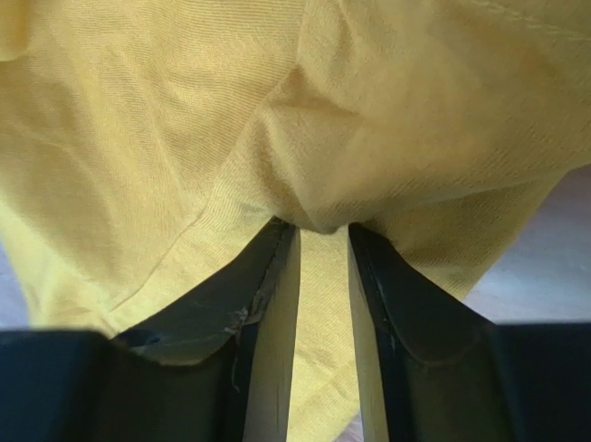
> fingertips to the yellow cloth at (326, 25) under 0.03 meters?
no
